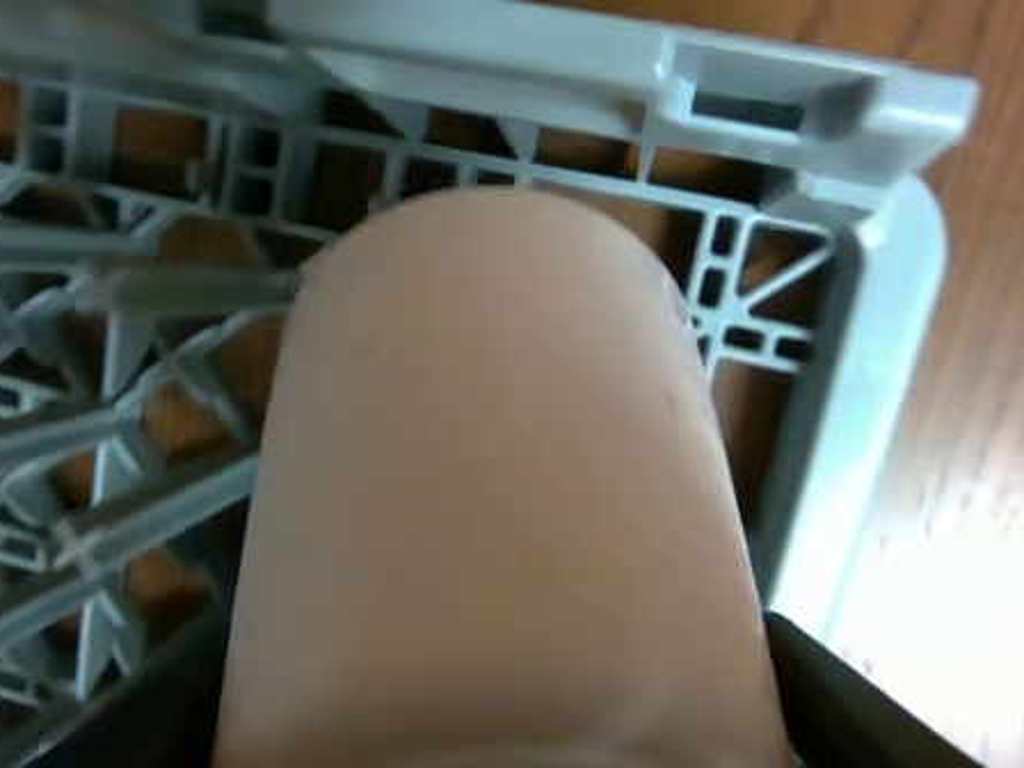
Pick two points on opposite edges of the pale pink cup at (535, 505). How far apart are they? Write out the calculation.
Actual span ≈ 5.7 cm
Edge pixels: (252, 505), (734, 505)
Span in the image = 734 − 252 = 482 px
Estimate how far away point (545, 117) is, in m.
0.150
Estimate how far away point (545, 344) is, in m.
0.086
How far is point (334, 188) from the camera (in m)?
0.210
